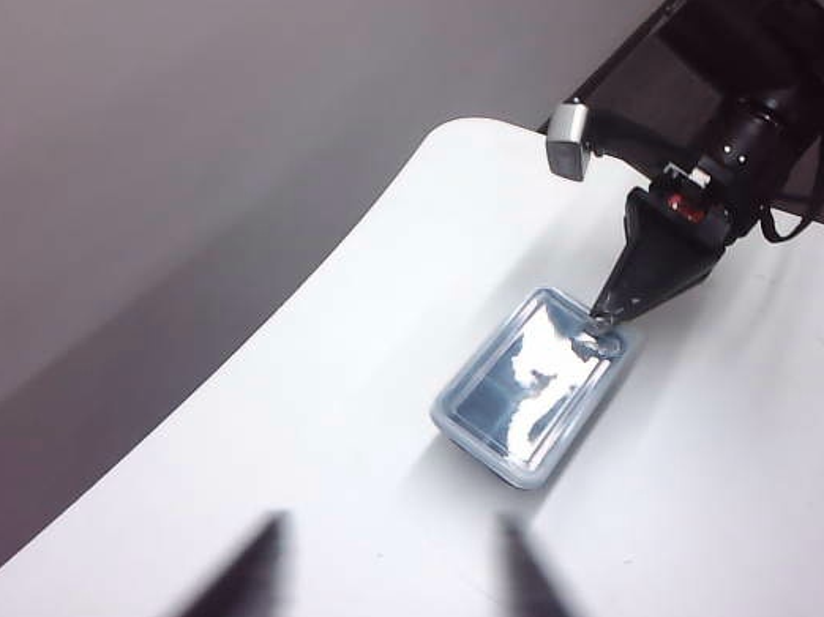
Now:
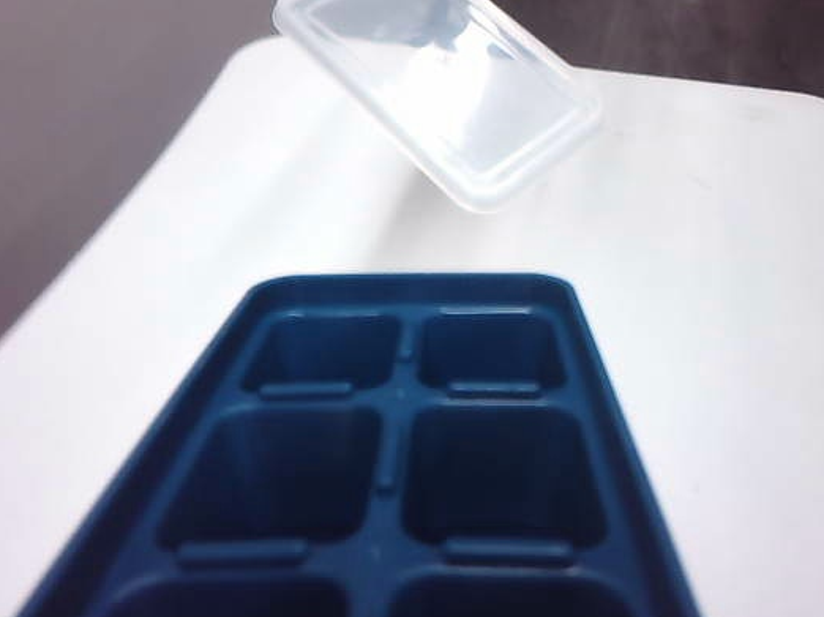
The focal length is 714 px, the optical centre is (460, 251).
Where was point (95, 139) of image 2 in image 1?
[302, 152]
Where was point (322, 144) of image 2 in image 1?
[489, 234]
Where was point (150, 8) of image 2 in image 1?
[369, 44]
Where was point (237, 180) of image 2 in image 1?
[415, 256]
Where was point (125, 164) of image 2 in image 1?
[321, 175]
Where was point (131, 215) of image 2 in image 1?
[329, 272]
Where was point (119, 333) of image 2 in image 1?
[306, 377]
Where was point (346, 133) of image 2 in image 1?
[511, 227]
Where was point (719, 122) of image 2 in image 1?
out of view
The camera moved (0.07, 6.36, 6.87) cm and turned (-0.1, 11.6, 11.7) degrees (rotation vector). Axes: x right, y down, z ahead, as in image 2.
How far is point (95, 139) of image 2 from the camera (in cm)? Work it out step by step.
Same point in image 1: (302, 152)
Lens distortion: small
Corrected for the turn = (302, 152) rotated by (0.1, -11.6, -11.7) degrees = (123, 196)
Disparity in y = 196 - 139 = 57 px
Pixels from centre = 196 - 251 = -55 px
Depth = (focal length * move down - pixels from centre * move ahead) / disparity = (714 * 6.36 - (-55) * 6.87) / 57 = (4541.04 - (-377.85)) / 57 = 4918.89 / 57 = 86.3 cm
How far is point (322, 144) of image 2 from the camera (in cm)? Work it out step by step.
Same point in image 1: (489, 234)
Lens distortion: small
Corrected for the turn = (489, 234) rotated by (0.1, -11.6, -11.7) degrees = (340, 242)
Disparity in y = 242 - 144 = 98 px
Pixels from centre = 242 - 251 = -9 px
Depth = (focal length * move down - pixels from centre * move ahead) / disparity = (714 * 6.36 - (-9) * 6.87) / 98 = (4541.04 - (-61.83)) / 98 = 4602.87 / 98 = 47.0 cm
